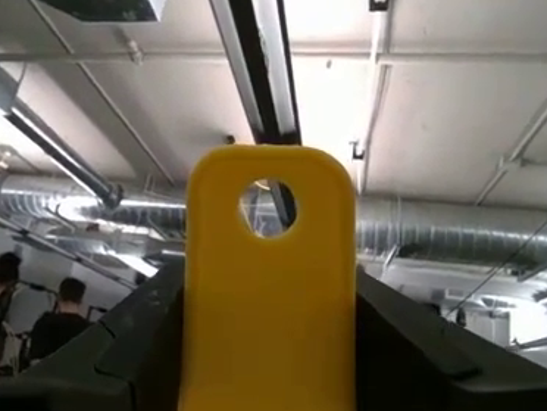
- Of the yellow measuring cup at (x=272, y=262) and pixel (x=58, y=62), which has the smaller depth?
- The yellow measuring cup at (x=272, y=262).
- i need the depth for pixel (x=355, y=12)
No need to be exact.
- 8 ft.
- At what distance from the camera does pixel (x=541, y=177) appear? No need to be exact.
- 11 ft.
